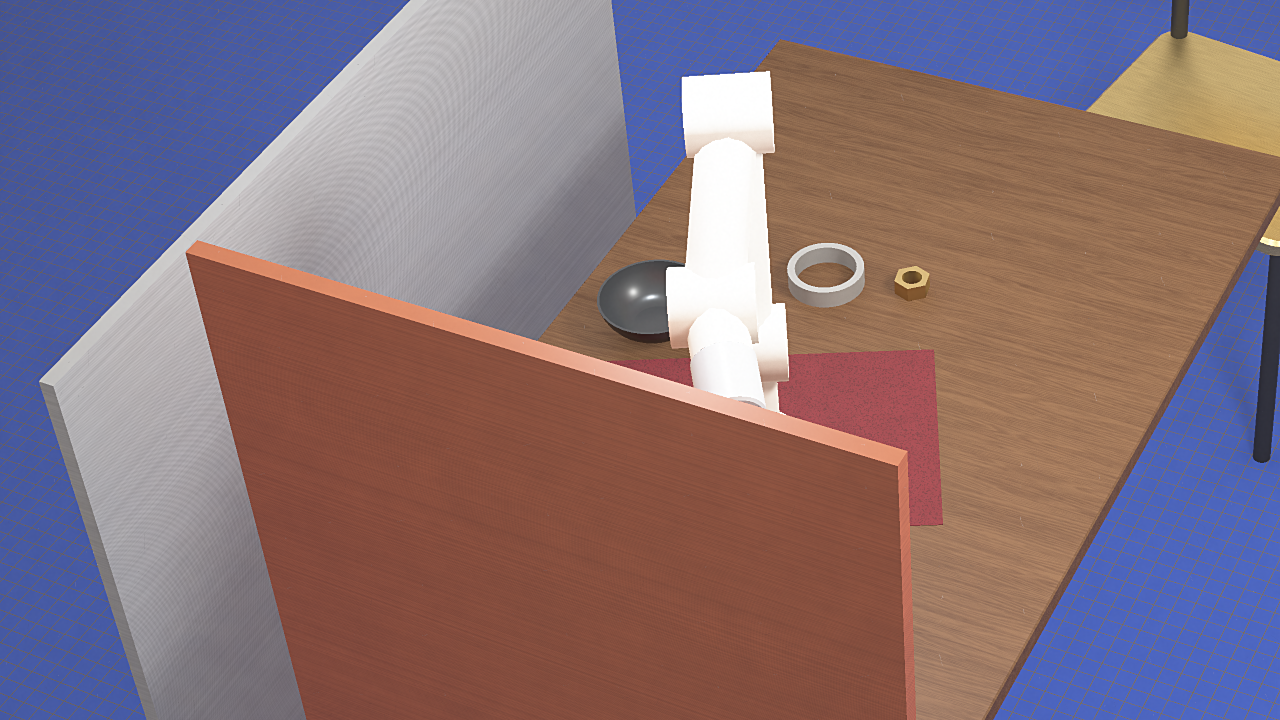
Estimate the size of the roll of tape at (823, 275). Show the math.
Real size ≈ 9.3 cm
Endpoints: (788, 275), (864, 275)
Apparent size = 864 - 788 = 76 px
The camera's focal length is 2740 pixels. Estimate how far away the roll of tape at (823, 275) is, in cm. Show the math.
Distance from the camera = focal length · real size / apparent size = 2740 · 9.3 / 76 = 335.3 cm
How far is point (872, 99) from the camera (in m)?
3.638
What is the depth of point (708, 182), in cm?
288.6
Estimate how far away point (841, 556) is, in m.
2.448
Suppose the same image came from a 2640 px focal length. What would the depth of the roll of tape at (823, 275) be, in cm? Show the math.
Distance from the camera = focal length · real size / apparent size = 2640 · 9.3 / 76 = 323.1 cm
